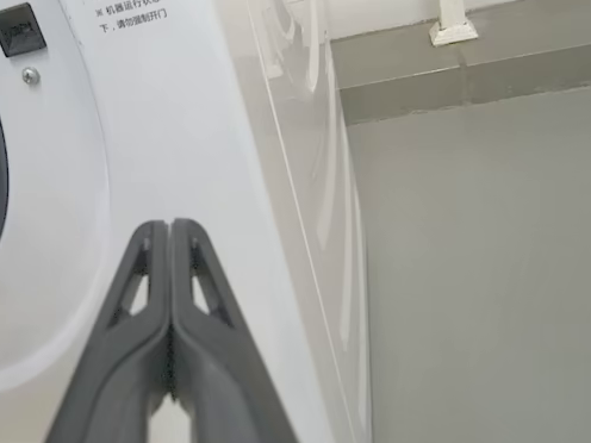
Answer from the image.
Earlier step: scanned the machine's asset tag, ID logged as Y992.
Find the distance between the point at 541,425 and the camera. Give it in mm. Approx. 595 millimetres.
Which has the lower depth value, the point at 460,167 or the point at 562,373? The point at 562,373.
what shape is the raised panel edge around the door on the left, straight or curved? It's curved, like part of a large circle.
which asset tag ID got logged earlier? Y992
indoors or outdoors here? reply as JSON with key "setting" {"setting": "indoors"}
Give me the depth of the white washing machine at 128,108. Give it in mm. Approx. 250 millimetres.
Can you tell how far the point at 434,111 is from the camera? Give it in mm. Approx. 1132 millimetres.
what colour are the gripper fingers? dark grey
